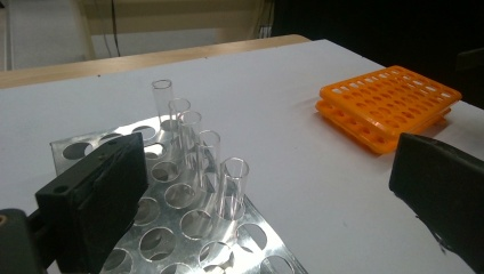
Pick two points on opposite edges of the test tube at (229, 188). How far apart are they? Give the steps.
Actual size ≈ 1.7 cm
Edges: (219, 187), (245, 190)
Size in pixels = √((245 - 219)² + (190 - 187)²) = 26 px
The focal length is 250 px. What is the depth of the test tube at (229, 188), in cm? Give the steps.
Depth = focal length × actual size / size in pixels = 250 × 1.7 / 26 = 16.3 cm
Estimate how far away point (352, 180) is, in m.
0.30
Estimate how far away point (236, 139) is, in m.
0.32
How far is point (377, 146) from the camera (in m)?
0.32
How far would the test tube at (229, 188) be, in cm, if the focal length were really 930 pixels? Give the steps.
Depth = focal length × actual size / size in pixels = 930 × 1.7 / 26 = 60.8 cm
